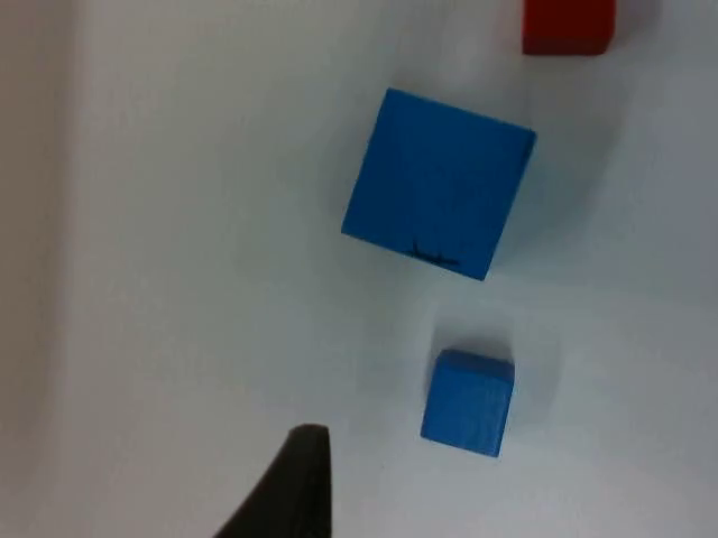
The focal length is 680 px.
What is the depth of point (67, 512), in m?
0.327
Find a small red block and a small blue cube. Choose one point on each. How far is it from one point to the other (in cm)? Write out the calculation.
Small red block: pixel (569, 27), depth ≈ 24.4 cm
Small blue cube: pixel (470, 401), depth ≈ 25.8 cm
Gap in the image plane ≈ 13.9 cm
Depth gap = 25.8 - 24.4 = 1.4 cm
Total distance = sqrt(gap in the image plane^2 + depth gap^2) = sqrt(13.9^2 + 1.4^2) = 14.0 cm
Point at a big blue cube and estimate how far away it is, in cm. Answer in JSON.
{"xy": [438, 183], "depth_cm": 23.4}
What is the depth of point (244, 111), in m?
0.300
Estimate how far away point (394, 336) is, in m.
0.291
